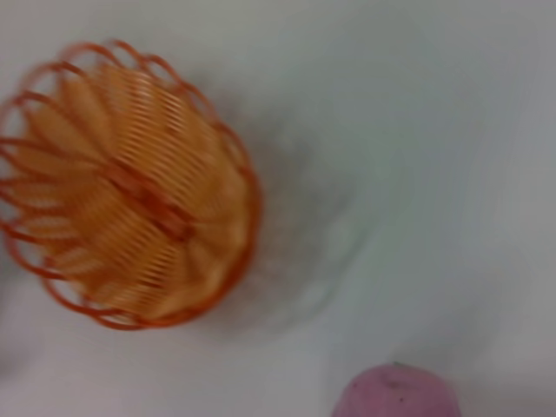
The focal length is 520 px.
The point at x=373, y=194 has a depth from the camera of 26.6 centimetres.
A straight line from the point at x=149, y=218 to the point at x=375, y=17 would be 17.1 centimetres long.
The estimated depth of the point at x=375, y=17 from the camera is 30.2 centimetres.
From the lens, the point at x=149, y=218 is about 29.2 centimetres away.
The Euclidean distance from the point at x=402, y=115 to the point at x=390, y=337 measures 11.4 centimetres.
